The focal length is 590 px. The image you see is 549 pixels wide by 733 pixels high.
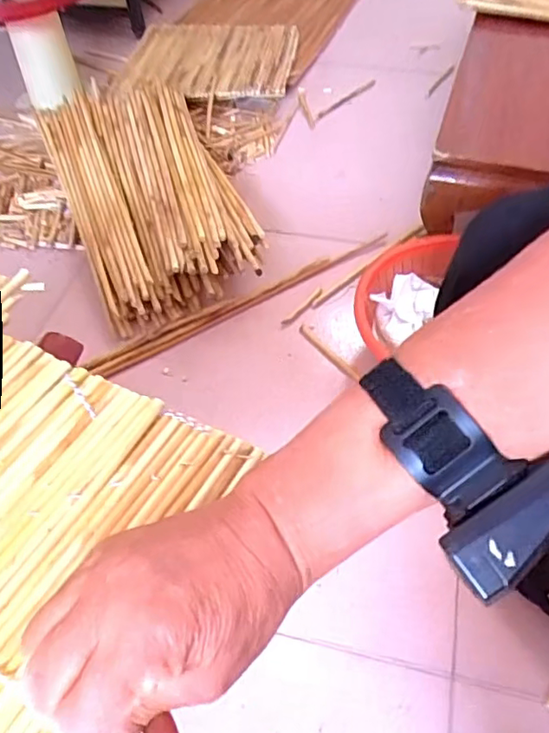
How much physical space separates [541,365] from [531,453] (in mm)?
42

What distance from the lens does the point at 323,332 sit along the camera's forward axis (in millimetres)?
835

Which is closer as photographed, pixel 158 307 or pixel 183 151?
pixel 158 307

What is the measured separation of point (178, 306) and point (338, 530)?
615mm

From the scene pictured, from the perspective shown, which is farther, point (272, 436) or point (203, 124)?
point (203, 124)

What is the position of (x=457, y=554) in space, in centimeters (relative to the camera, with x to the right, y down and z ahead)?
(7.7, 7.9, 24.8)

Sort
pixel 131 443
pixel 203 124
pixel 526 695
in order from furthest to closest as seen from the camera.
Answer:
pixel 203 124 → pixel 526 695 → pixel 131 443

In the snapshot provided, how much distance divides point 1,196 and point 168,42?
682 mm

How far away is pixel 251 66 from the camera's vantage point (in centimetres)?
126.8

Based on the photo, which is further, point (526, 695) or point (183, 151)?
point (183, 151)

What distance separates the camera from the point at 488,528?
0.821ft

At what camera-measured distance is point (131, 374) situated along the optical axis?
0.783 m

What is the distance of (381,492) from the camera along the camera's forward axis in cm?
25.5

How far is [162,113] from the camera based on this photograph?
102.1cm

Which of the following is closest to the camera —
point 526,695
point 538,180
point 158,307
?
point 526,695

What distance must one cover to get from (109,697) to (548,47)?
43.36 inches

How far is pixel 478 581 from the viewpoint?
245 mm

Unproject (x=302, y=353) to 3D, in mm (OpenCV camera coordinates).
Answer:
(39, -18, 806)

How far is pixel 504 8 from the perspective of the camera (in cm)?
102.4

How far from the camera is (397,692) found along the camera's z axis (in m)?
0.540

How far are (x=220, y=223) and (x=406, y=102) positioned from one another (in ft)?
2.113

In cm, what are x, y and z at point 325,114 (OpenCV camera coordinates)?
(10.3, -51.1, 119.6)

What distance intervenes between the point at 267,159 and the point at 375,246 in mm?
321
